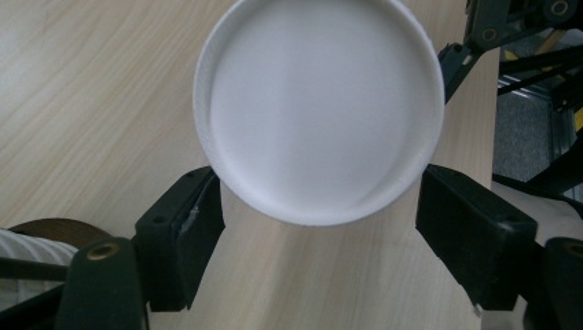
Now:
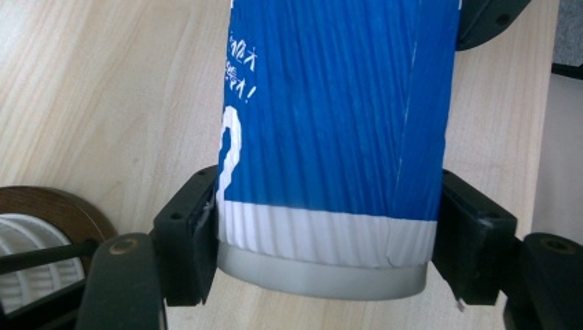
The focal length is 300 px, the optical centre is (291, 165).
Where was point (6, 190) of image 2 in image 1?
[55, 221]
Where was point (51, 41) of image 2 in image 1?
[116, 112]
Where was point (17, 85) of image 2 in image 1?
[81, 140]
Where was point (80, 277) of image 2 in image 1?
hidden
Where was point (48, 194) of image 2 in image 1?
[89, 228]
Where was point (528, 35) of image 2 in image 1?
[472, 153]
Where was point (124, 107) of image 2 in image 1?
[162, 167]
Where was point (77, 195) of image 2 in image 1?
[108, 233]
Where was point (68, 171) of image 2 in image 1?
[105, 212]
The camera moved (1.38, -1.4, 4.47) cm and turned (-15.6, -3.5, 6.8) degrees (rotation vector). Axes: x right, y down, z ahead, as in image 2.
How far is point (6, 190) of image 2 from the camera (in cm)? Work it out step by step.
Match in image 1: (55, 221)
Lens distortion: small
With the camera's turn undone = (55, 221) rotated by (15.6, 3.5, -6.8) degrees = (91, 163)
Shift in x = 91 - 6 = 85 px
Pixels from centre = 91 - 291 = -200 px
Depth = (focal length * move right - pixels from centre * move ahead) / shift = (300 * 1.38 - (-200) * 4.47) / 85 = (414 - (-894)) / 85 = 1308 / 85 = 15.4 cm
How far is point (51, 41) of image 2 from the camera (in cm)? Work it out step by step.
Match in image 1: (116, 112)
Lens distortion: small
With the camera's turn undone = (116, 112) rotated by (15.6, 3.5, -6.8) degrees = (117, 47)
Shift in x = 117 - 51 = 66 px
Pixels from centre = 117 - 291 = -174 px
Depth = (focal length * move right - pixels from centre * move ahead) / shift = (300 * 1.38 - (-174) * 4.47) / 66 = (414 - (-777.78)) / 66 = 1191.78 / 66 = 18.1 cm
